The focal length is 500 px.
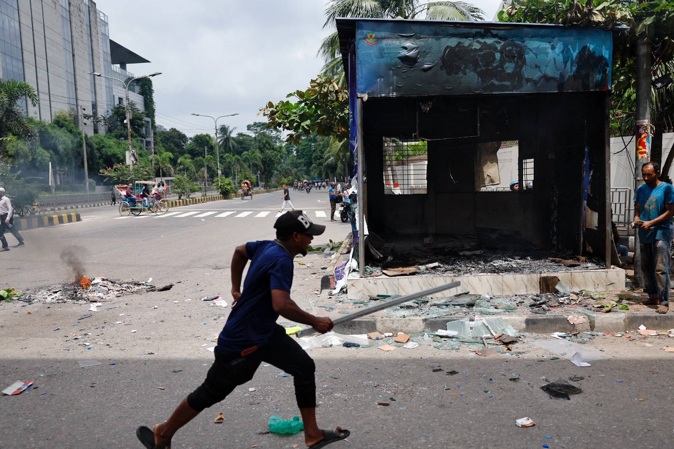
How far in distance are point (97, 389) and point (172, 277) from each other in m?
4.81

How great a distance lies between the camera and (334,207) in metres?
19.2

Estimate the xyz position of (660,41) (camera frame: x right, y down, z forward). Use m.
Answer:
(4.24, -2.40, 6.50)

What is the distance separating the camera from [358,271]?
678 centimetres

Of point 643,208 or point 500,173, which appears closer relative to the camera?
point 643,208

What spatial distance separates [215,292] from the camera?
7.40 meters

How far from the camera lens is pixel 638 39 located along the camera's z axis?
6.34m

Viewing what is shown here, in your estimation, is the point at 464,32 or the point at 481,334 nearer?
the point at 481,334

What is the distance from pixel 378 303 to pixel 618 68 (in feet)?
18.2

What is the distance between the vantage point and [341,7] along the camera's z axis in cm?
1948

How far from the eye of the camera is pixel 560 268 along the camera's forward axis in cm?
678

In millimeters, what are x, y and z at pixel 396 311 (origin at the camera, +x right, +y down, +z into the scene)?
(695, 1014, 5777)

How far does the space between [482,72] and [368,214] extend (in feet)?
16.1

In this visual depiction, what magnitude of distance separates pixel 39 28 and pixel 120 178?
91.1ft

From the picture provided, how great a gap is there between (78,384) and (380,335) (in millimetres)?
2834

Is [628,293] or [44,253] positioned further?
[44,253]

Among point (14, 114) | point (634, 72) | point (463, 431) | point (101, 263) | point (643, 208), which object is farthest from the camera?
point (14, 114)

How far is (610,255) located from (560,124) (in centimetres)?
241

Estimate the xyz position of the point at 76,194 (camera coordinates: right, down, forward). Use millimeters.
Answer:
(-17712, -2051, 33750)

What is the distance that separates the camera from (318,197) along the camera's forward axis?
1709 inches

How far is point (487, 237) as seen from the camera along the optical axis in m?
9.68

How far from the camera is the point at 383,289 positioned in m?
6.36

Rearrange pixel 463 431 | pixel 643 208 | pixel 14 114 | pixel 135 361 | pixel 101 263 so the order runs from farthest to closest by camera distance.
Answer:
pixel 14 114 → pixel 101 263 → pixel 643 208 → pixel 135 361 → pixel 463 431
